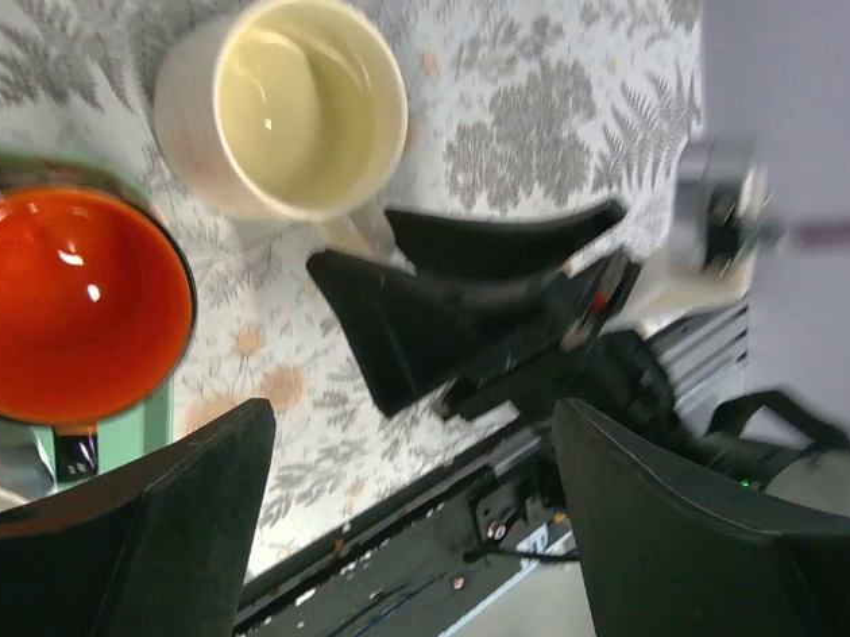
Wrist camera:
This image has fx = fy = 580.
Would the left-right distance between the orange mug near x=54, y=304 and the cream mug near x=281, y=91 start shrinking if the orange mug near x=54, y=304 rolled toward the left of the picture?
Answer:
No
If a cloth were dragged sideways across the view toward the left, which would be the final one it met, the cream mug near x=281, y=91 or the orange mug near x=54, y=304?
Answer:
The orange mug
